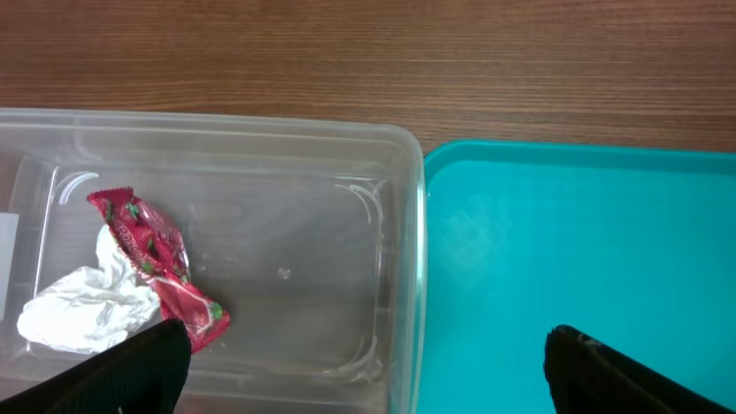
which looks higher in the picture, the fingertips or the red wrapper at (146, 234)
The red wrapper at (146, 234)
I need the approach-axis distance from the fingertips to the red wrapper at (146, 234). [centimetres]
16.3 cm
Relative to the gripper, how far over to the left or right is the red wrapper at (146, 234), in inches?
Left 6.4 in
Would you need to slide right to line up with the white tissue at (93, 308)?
No
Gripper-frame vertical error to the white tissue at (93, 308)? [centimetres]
Down 10.1 cm
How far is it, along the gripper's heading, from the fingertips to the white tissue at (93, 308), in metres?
0.125 m
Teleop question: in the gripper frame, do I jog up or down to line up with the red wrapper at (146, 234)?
Down
